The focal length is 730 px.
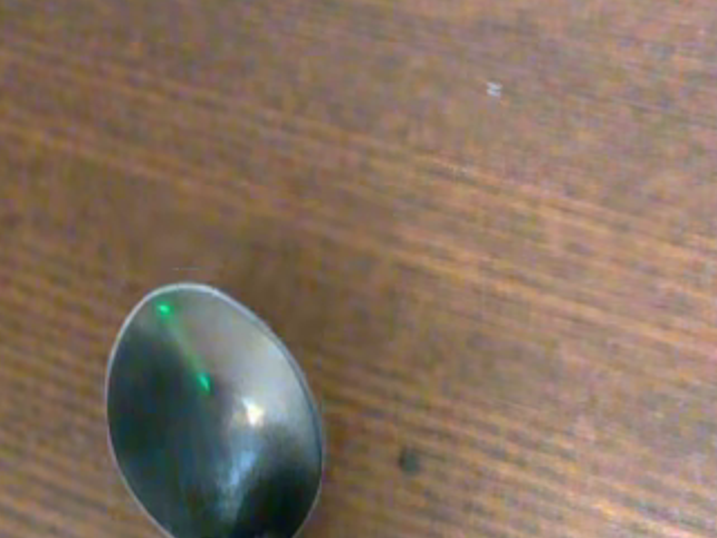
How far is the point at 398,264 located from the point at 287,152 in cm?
2.2

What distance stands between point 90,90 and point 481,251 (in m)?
0.06

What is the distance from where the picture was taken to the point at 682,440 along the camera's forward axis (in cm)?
9.7

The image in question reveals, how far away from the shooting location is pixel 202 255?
100mm

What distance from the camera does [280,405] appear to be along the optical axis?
0.311 ft

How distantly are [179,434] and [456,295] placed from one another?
4.1 centimetres

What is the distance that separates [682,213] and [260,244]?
0.180 feet

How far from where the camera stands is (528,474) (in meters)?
0.10

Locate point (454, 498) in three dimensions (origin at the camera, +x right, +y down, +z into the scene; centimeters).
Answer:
(1.2, 3.0, 9.6)

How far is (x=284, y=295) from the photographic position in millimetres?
99

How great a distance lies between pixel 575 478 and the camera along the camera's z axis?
0.10 metres

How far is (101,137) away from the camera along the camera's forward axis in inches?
4.02

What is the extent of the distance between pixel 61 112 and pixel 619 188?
0.255ft

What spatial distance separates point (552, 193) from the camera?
0.10 meters

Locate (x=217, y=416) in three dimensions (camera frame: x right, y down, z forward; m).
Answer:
(-0.019, 0.019, 0.093)

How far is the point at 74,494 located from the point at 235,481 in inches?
0.97

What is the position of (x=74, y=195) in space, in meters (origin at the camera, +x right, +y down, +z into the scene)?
(-0.041, -0.011, 0.101)

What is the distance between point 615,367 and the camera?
0.322ft
